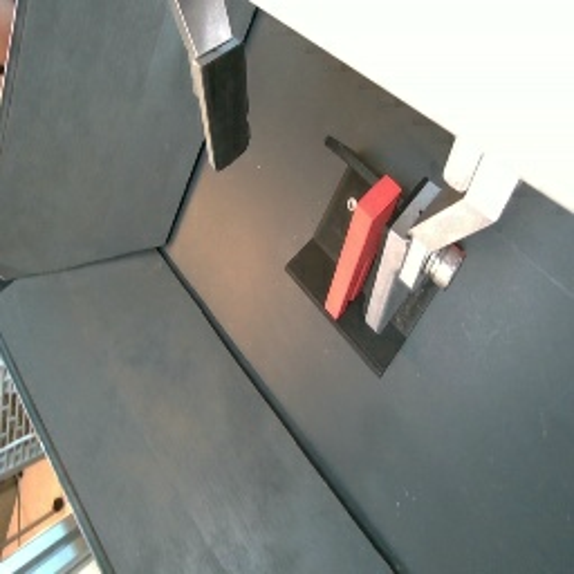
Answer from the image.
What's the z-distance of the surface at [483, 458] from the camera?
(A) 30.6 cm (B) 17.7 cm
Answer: A
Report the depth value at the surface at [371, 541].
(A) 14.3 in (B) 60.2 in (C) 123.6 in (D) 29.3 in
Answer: A
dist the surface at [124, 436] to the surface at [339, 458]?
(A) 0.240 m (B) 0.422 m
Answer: A
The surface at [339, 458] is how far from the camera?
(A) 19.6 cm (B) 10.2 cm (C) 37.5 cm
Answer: C
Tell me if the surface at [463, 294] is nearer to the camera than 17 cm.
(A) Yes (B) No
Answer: B
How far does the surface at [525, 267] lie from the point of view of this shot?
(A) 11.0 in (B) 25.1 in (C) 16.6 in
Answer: A
